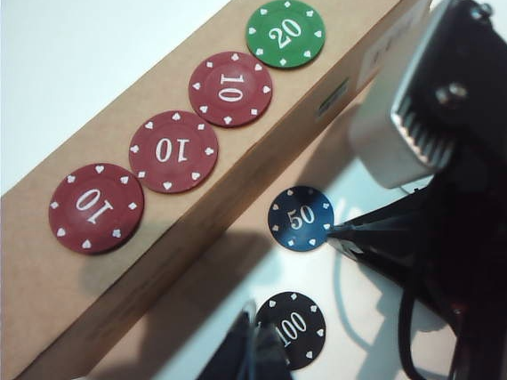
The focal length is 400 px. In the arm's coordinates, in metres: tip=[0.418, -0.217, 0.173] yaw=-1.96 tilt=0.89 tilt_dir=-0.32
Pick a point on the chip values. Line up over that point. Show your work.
Chip values: at (232, 88)
Where the gripper would land: (292, 330)
Offset right in the picture ≈ -0.025 m
Offset up in the picture ≈ 0.102 m
Picture right, in the arm's axes = (cos(yaw), sin(yaw)) = (cos(-1.96), sin(-1.96)) = (-0.379, -0.925)
Picture up, in the arm's axes = (-sin(yaw), cos(yaw)) = (0.925, -0.379)
Move = offset right * picture right + offset up * picture up = -0.025 * (-0.379, -0.925) + 0.102 * (0.925, -0.379) = (0.104, -0.016) m
New position = tip + move = (0.418, -0.217) + (0.104, -0.016) = (0.522, -0.233) m
Distance to move = sqrt(0.104^2 + (-0.016)^2) = 0.105 m
Lined up before moving (within 0.02 m)? 0.105 >= 0.02, so no
